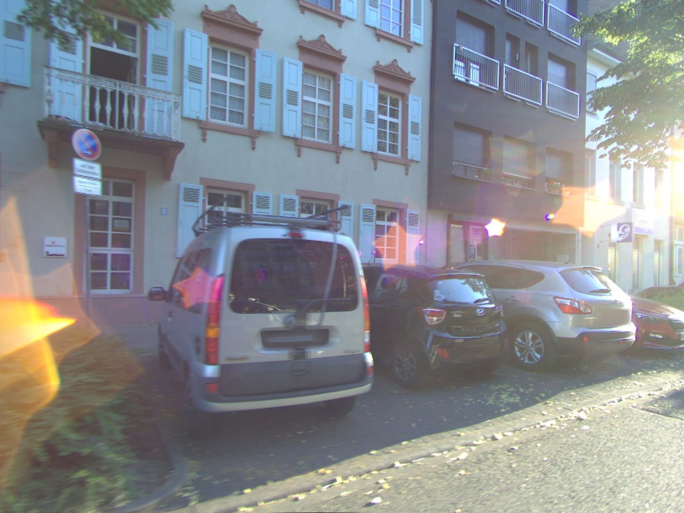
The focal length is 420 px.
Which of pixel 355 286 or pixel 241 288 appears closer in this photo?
pixel 241 288

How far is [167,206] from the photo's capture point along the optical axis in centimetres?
917

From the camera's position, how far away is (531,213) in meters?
16.2

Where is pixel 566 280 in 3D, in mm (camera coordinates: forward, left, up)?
(6162, -3187, -327)

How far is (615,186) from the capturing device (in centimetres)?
2011

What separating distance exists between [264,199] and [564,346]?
7168mm

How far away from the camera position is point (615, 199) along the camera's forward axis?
65.4ft

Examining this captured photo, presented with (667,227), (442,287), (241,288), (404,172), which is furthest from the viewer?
(667,227)

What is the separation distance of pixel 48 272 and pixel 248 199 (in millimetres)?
4427

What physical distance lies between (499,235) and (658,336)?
510 inches

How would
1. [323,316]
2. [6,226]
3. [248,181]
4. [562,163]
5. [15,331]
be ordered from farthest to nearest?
1. [562,163]
2. [248,181]
3. [6,226]
4. [15,331]
5. [323,316]

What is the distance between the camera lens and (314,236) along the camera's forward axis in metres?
3.67

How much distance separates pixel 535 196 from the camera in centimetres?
1636

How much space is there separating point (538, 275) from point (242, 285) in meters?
4.76

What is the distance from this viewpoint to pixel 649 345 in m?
8.34

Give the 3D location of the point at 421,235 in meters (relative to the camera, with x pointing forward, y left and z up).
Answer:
(13.37, -2.48, 0.63)

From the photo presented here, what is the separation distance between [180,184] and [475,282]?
6.67m

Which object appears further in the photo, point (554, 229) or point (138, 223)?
point (554, 229)

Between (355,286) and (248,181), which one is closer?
(355,286)

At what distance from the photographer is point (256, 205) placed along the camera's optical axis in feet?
33.6

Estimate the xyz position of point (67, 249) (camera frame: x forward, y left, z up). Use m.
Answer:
(8.14, 5.48, 0.14)

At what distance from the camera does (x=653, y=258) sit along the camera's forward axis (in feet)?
73.7

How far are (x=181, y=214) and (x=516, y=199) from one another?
11800 millimetres
